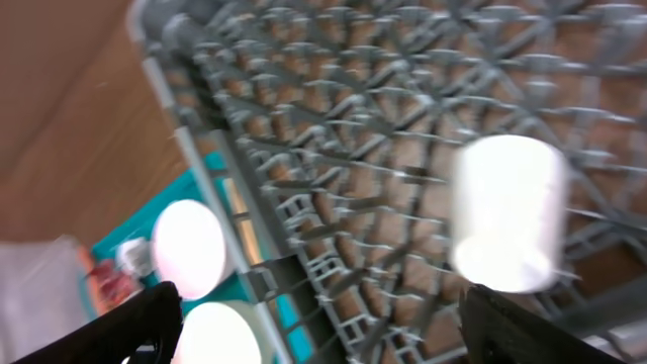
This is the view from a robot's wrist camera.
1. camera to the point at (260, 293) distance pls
Roughly 29.1 cm.
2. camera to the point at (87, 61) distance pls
Roughly 59.2 cm.
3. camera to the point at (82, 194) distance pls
Roughly 59.5 cm.
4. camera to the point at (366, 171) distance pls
Roughly 33.9 cm.
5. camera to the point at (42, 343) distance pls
Roughly 64.4 cm.
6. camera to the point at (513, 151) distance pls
Roughly 21.8 cm.
